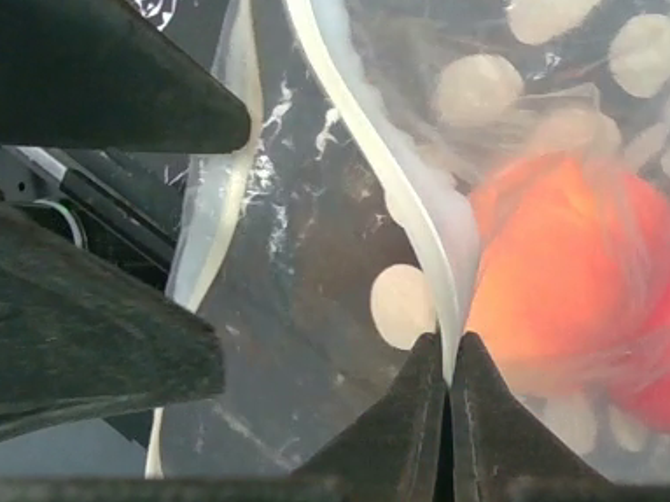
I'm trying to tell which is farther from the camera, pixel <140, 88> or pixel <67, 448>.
Pixel <67, 448>
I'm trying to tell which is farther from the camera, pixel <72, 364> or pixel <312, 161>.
Pixel <312, 161>
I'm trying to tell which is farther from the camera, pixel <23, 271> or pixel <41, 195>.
Pixel <41, 195>
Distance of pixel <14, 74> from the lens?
8 inches
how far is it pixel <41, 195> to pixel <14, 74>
14 inches
